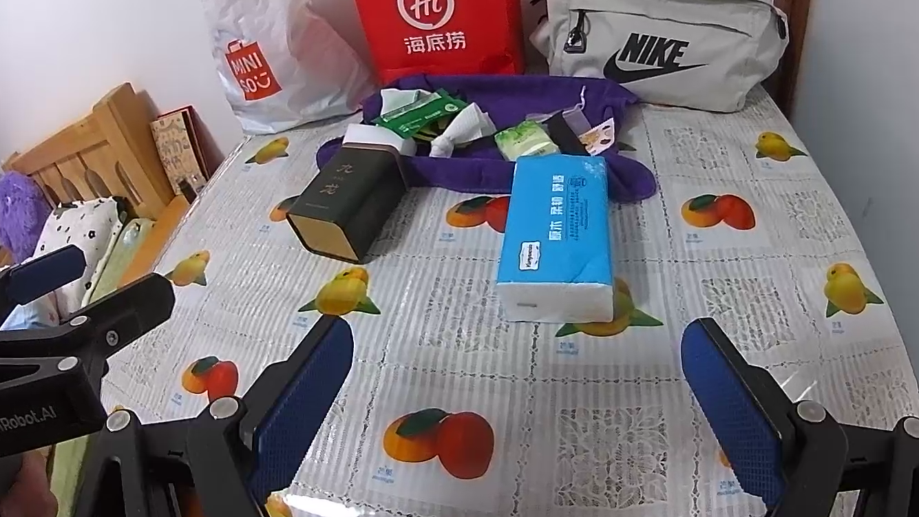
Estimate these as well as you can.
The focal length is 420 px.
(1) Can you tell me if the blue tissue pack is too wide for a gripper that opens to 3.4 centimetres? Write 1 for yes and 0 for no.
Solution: 1
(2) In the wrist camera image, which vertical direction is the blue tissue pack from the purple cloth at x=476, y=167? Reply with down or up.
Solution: down
